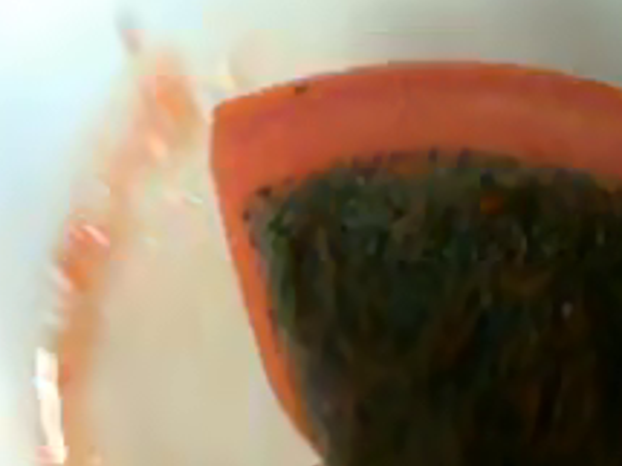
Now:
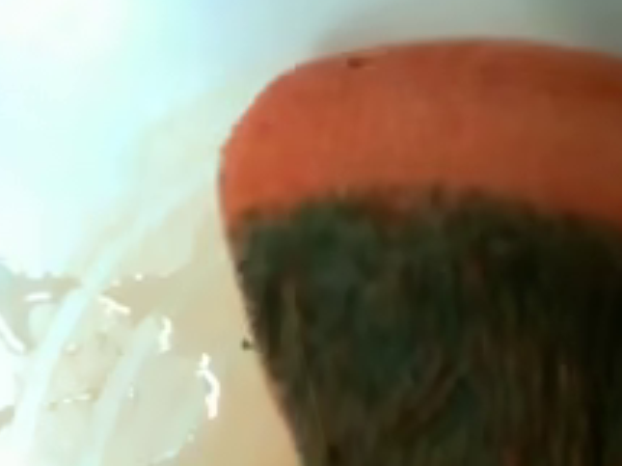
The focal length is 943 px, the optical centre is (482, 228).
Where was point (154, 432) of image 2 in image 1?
[164, 272]
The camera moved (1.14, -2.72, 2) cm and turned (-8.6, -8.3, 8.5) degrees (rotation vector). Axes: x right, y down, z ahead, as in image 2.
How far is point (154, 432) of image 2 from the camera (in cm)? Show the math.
Same point in image 1: (164, 272)
Lens distortion: small
Without the rotation = (164, 272) rotated by (8.6, 8.3, -8.5) degrees = (309, 166)
Shift in y = 166 − 432 = -266 px
Pixels from centre = 166 − 228 = -62 px
Depth = (focal length × move down − pixels from centre × move ahead) ÷ shift = (943 × (-2.72) − (-62) × 2) ÷ (-266) = (-2564.96 − (-124)) ÷ (-266) = -2440.96 ÷ (-266) = 9.2 cm
